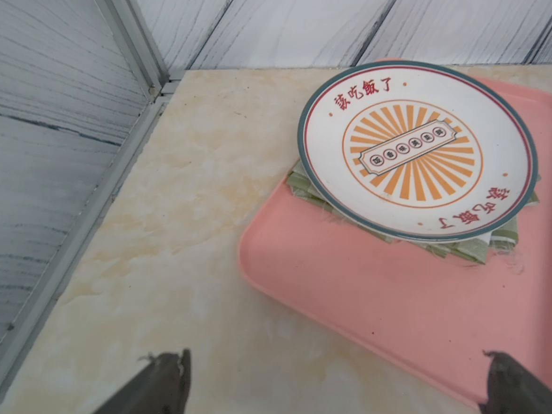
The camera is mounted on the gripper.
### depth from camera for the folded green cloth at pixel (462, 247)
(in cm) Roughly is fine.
23 centimeters

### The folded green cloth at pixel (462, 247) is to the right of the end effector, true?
yes

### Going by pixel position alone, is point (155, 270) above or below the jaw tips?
above

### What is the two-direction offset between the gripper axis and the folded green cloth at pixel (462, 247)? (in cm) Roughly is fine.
right: 10 centimeters; down: 5 centimeters

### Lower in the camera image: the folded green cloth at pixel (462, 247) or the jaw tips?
the jaw tips

